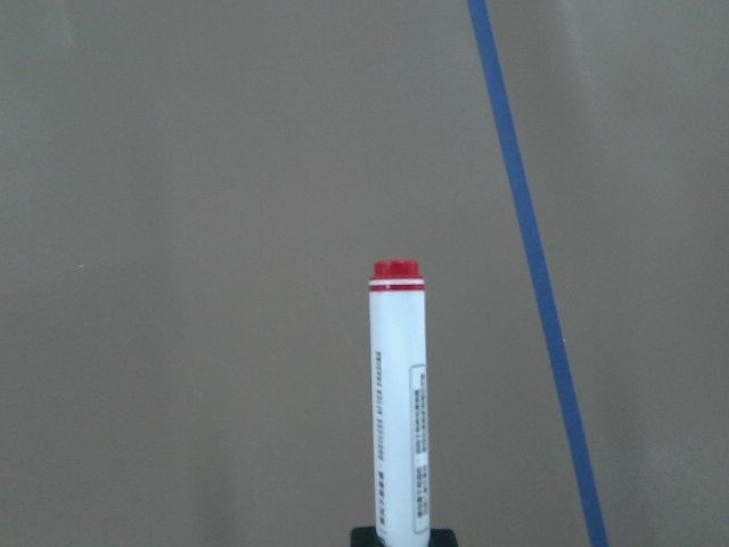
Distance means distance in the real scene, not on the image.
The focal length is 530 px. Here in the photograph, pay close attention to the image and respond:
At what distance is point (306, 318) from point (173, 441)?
98 millimetres

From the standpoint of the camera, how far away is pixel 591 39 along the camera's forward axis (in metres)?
0.312

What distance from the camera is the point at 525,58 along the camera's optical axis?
0.310 m

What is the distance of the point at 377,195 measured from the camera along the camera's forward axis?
11.85 inches

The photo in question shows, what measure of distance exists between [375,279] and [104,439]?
22.9 cm

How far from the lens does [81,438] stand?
0.286 metres

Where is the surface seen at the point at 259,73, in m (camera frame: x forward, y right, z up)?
(0.301, -0.060, 0.115)

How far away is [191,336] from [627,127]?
278mm

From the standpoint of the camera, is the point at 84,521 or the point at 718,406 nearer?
the point at 84,521

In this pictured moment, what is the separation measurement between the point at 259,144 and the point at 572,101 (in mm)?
184

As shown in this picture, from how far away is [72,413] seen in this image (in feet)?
0.940

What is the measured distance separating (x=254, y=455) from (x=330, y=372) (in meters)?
0.061

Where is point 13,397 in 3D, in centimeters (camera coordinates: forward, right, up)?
(28.5, -19.0, -6.6)

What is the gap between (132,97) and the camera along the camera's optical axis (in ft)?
0.975

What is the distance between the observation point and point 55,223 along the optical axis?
0.956 ft

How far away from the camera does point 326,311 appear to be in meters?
0.296

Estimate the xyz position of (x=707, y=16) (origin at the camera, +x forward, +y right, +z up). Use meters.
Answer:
(0.316, 0.207, 0.156)

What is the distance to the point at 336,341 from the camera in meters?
0.296

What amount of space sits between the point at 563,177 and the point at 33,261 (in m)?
0.302
